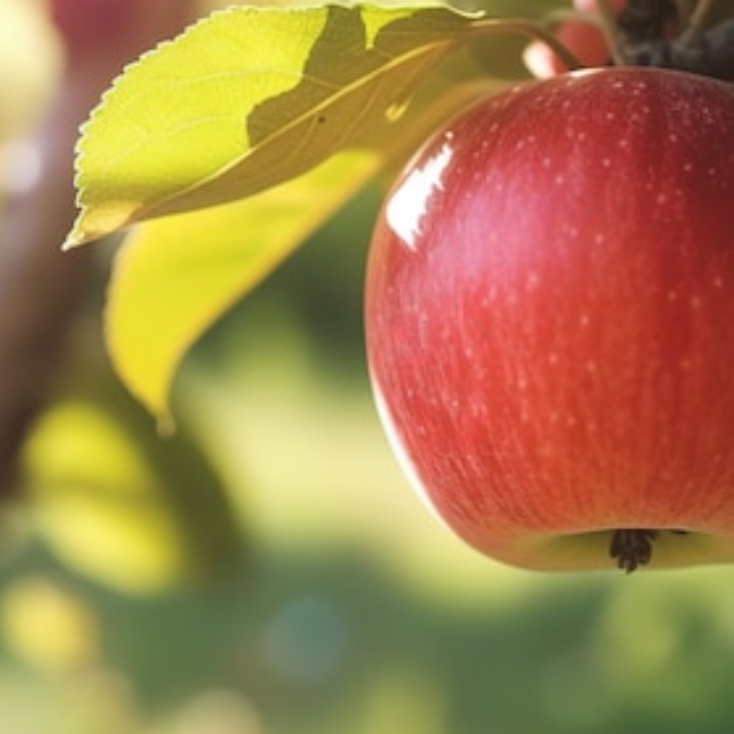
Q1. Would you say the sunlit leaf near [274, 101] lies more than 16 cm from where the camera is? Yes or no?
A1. yes

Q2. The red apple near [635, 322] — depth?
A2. 36.2 cm

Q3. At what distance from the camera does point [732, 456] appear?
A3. 36.5 cm

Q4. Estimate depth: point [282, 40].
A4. 37.1 cm

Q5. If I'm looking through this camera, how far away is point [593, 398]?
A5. 36.4 cm

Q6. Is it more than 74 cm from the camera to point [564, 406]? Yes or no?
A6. no

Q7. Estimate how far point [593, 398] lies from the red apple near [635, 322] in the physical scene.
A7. 1.2 cm

